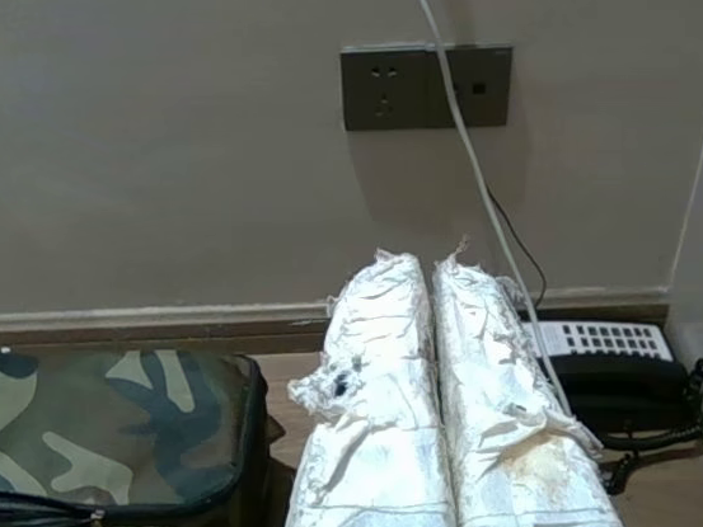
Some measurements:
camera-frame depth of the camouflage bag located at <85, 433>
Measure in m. 0.760 meters.
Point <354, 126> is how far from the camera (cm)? 90.0 centimeters.
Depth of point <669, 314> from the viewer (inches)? 41.2 inches.
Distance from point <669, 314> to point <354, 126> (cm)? 48.0 centimeters.
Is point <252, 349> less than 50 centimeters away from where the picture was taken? No.
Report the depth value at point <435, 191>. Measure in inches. 37.6 inches.
